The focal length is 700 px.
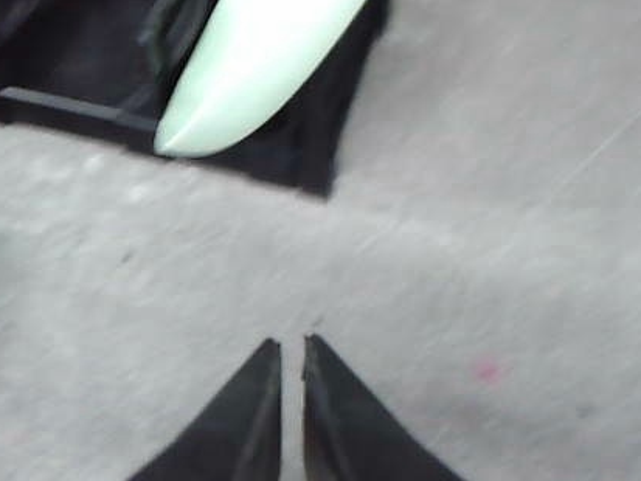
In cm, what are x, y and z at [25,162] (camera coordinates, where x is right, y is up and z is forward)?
(-14.2, 3.8, 33.1)

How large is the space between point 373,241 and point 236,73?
12.0cm

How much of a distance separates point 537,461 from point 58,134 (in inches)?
10.07

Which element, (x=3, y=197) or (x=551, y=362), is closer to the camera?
(x=551, y=362)

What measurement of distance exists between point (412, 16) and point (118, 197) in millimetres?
180

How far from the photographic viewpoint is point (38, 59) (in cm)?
35.4

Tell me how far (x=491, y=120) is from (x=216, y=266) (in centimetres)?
14.7

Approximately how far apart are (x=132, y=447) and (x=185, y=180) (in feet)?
0.392

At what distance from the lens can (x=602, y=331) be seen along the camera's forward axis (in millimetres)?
285

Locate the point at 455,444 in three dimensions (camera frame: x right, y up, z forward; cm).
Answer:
(4.9, -7.4, 26.6)

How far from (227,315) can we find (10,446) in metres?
0.095

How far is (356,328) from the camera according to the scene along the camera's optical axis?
0.943 ft

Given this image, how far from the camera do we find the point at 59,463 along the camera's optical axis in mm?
266

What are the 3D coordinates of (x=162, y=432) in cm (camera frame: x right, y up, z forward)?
(-6.0, -7.3, 27.0)

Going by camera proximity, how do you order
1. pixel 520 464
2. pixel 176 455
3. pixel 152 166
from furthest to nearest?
1. pixel 152 166
2. pixel 520 464
3. pixel 176 455

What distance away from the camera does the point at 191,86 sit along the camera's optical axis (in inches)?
10.89

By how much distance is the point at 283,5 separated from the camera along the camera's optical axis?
0.196m

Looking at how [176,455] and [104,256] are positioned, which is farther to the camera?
[104,256]

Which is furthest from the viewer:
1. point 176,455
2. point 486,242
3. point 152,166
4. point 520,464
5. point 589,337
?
point 152,166

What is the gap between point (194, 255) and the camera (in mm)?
305

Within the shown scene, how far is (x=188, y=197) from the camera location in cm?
31.9

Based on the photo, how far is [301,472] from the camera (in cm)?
26.2

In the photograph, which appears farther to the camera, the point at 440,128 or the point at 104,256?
the point at 440,128
